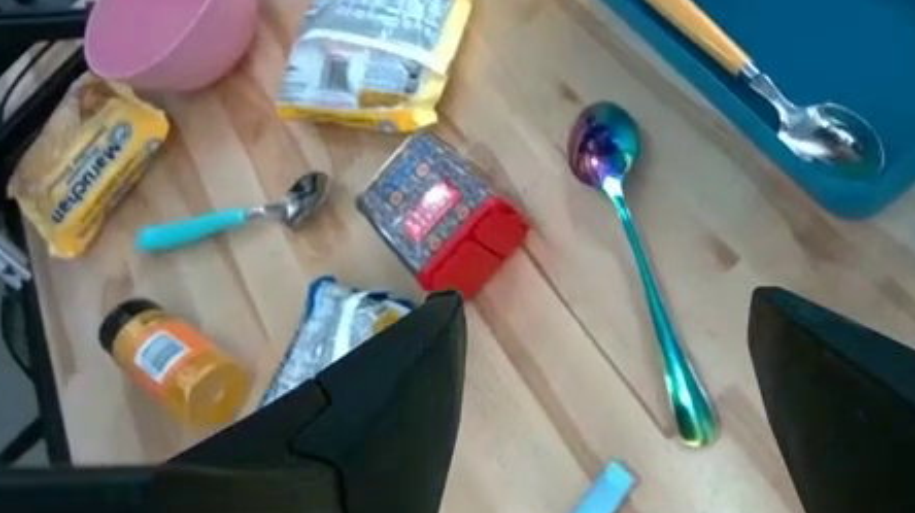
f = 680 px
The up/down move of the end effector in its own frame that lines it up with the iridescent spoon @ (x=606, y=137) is 3.7 cm down.
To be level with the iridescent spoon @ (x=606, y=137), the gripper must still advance 27.5 cm.
